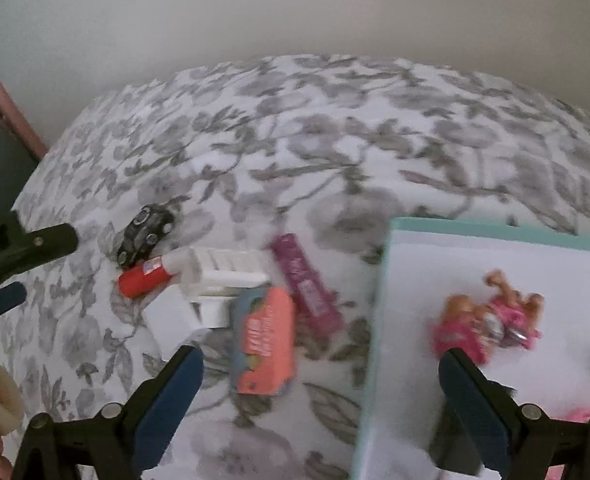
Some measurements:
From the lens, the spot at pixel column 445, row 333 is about 14.0 cm away.
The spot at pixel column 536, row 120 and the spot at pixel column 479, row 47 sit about 15.5 cm from each other.
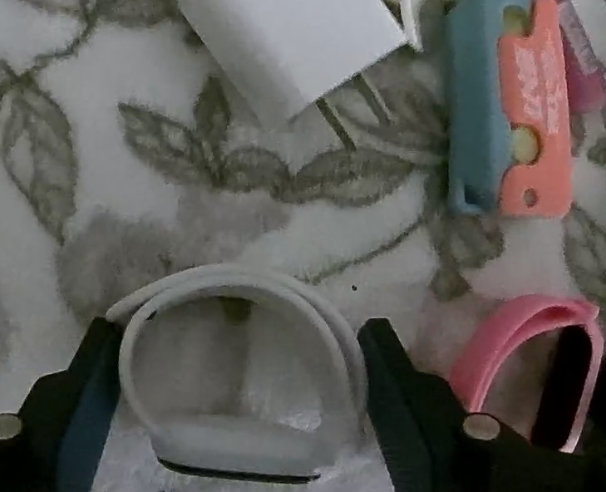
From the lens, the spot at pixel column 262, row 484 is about 13.3 cm away.
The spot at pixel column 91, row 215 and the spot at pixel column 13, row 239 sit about 2.2 cm from each other.
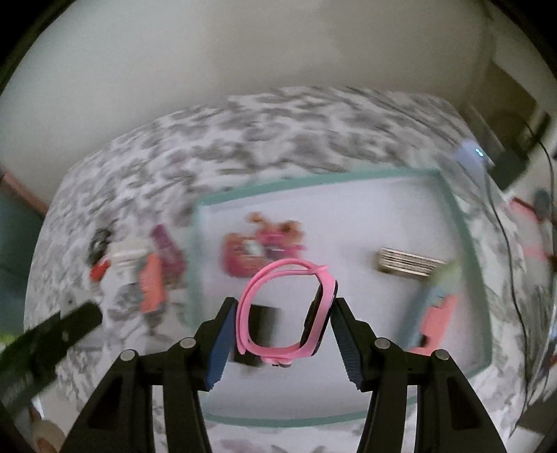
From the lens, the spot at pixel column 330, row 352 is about 17.3 cm away.
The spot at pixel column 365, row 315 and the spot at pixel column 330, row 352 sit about 4.6 cm from each other.
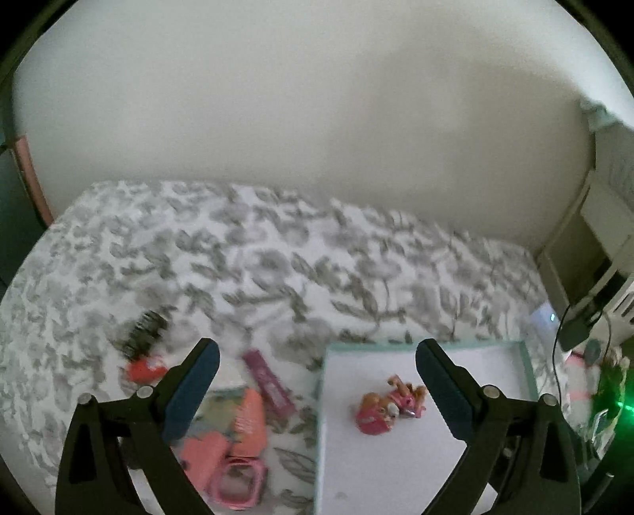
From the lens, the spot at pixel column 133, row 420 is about 4.7 cm away.
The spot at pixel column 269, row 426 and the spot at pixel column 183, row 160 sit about 56.1 cm from each other.
